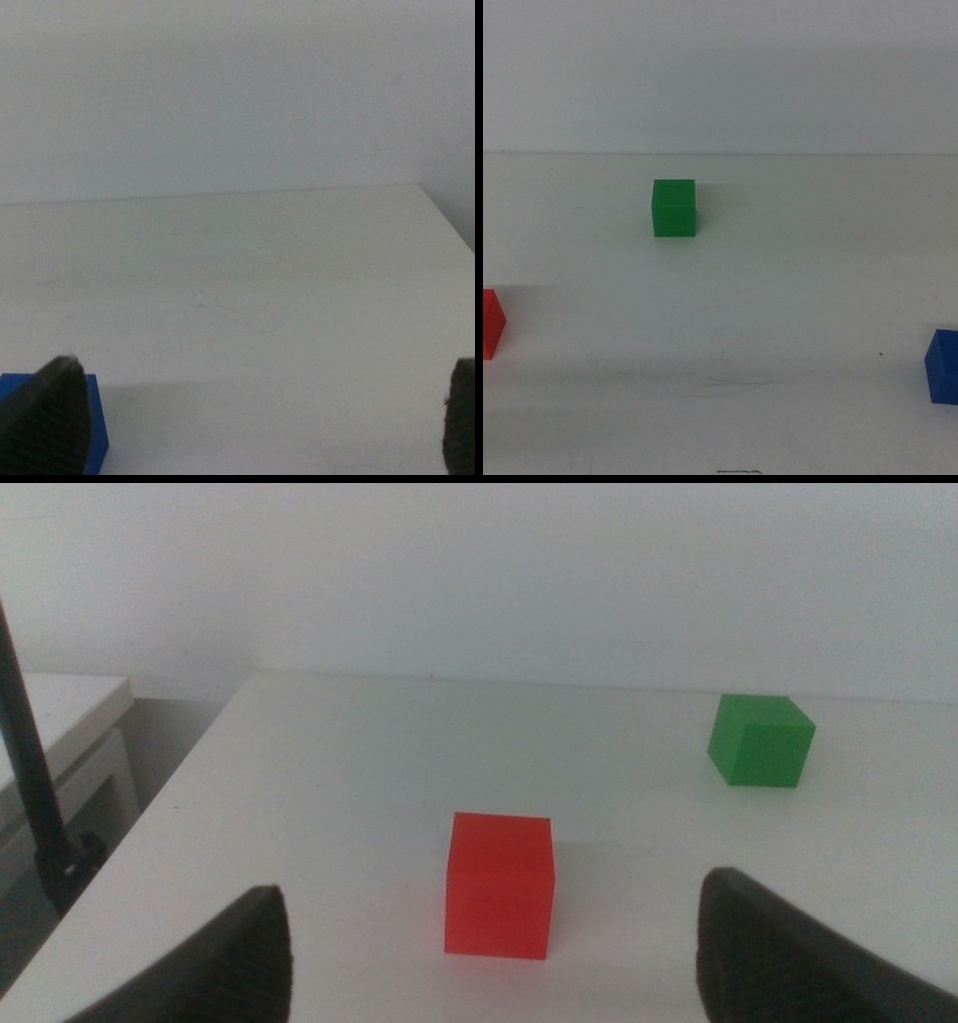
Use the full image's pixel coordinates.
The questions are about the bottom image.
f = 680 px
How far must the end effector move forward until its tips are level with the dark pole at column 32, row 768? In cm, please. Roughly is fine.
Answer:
30
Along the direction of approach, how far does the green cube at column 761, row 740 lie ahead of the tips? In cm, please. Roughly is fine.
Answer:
35
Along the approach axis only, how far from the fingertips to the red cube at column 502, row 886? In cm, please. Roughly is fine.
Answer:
18
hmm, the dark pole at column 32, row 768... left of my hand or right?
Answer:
left
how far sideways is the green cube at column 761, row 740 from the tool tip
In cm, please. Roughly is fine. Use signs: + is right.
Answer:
20
